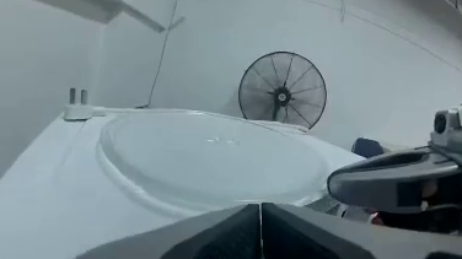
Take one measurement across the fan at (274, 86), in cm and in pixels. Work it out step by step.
Actual size: about 77.0 cm
Edge pixels: (241, 81), (326, 94)
Size in the image = sqrt((326 - 241)^2 + (94 - 81)^2) = 86 px
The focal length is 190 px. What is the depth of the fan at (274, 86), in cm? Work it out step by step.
Distance from the camera = focal length * actual size / size in the image = 190 * 77.0 / 86 = 170.1 cm
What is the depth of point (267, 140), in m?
0.26
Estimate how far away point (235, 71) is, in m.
1.79
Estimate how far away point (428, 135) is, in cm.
203.6
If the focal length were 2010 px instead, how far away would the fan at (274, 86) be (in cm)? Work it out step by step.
Distance from the camera = focal length * actual size / size in the image = 2010 * 77.0 / 86 = 1799.7 cm
